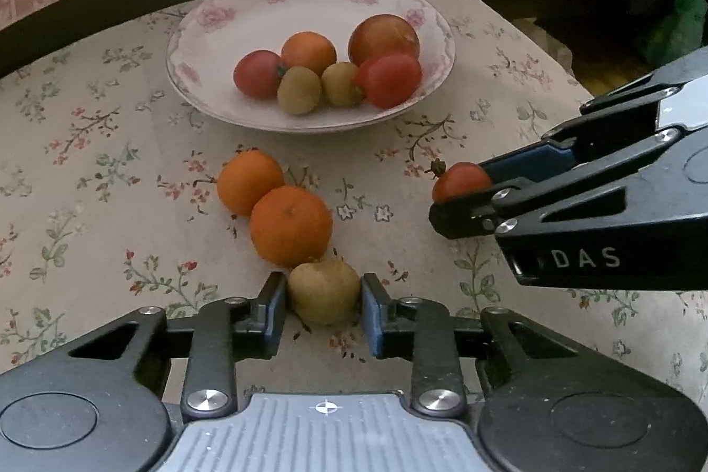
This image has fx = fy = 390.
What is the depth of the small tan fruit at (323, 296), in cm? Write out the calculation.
True size ≈ 2.6 cm
Endpoints: (323, 260), (323, 326)
Size in pixels = 326 − 260 = 66 px
Depth = focal length × true size / size in pixels = 390 × 2.6 / 66 = 15.4 cm
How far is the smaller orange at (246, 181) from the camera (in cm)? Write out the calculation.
True size ≈ 3.2 cm
Endpoints: (222, 203), (273, 158)
Size in pixels = √((273 − 222)² + (203 − 158)²) = 68 px
Depth = focal length × true size / size in pixels = 390 × 3.2 / 68 = 18.4 cm
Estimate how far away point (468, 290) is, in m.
0.171
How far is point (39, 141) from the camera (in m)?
0.224
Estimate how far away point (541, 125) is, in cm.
23.0
